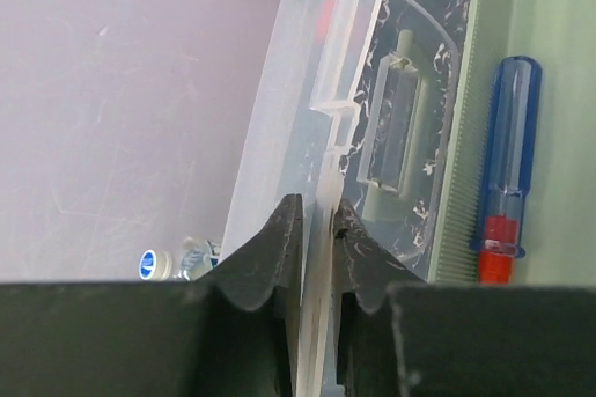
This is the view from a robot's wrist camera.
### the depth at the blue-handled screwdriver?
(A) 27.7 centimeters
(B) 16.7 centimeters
(A) 27.7 centimeters

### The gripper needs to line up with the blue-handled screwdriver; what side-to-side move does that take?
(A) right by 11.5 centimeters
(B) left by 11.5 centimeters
(A) right by 11.5 centimeters

